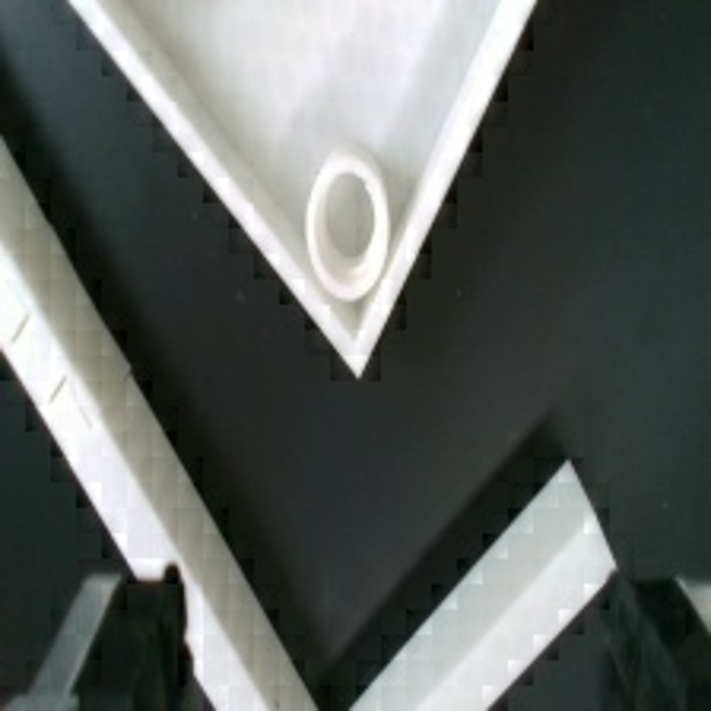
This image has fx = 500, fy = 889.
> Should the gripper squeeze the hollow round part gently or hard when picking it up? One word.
Gently
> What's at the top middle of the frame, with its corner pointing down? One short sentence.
It's a white, shallow tray-like piece with raised edges.
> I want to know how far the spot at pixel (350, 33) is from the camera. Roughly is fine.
The camera sees the spot at pixel (350, 33) at a depth of 208 mm.
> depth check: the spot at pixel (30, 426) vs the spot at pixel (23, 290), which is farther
In this photo, of the spot at pixel (30, 426) and the spot at pixel (23, 290), the more distant one is the spot at pixel (30, 426).
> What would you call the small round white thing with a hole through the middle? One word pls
Ring
